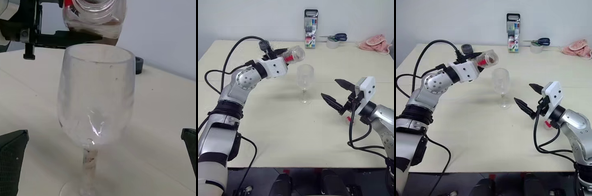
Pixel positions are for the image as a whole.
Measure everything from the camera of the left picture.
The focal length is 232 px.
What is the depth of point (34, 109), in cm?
46.0
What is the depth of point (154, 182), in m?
0.307
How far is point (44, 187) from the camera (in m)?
0.291
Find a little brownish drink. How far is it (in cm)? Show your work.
Location: (103, 26)
Edges: (64, 2), (126, 11)
Size in pixels = sqrt((126 - 64)^2 + (11 - 2)^2) = 63 px
Actual size ≈ 6.1 cm
Depth = focal length * actual size / size in pixels = 232 * 6.1 / 63 = 22.5 cm
